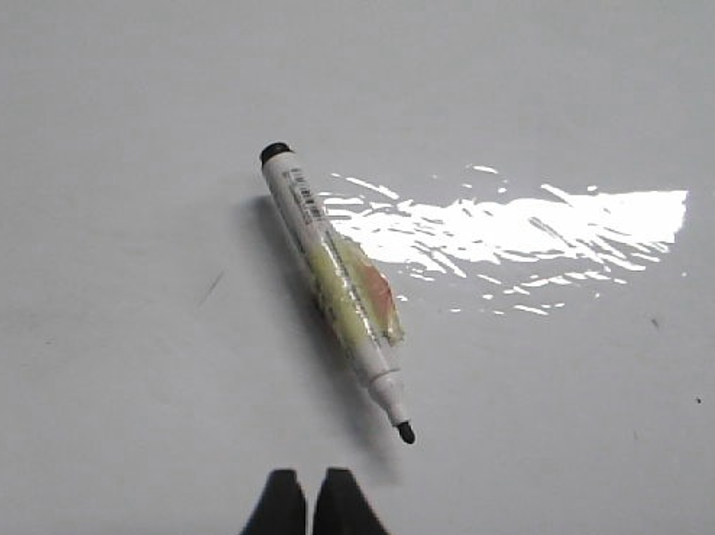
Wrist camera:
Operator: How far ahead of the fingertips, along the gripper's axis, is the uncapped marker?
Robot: 15.3 cm.
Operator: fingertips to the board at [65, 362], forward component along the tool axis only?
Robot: 15.4 cm.
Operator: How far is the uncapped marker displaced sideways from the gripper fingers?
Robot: 1.2 cm right.
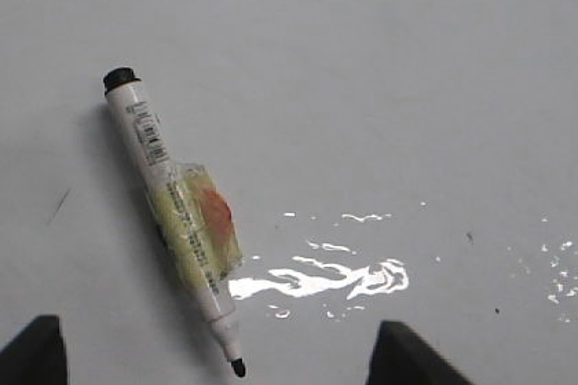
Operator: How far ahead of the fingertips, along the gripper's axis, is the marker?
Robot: 14.3 cm.
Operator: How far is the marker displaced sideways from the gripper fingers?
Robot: 1.6 cm left.
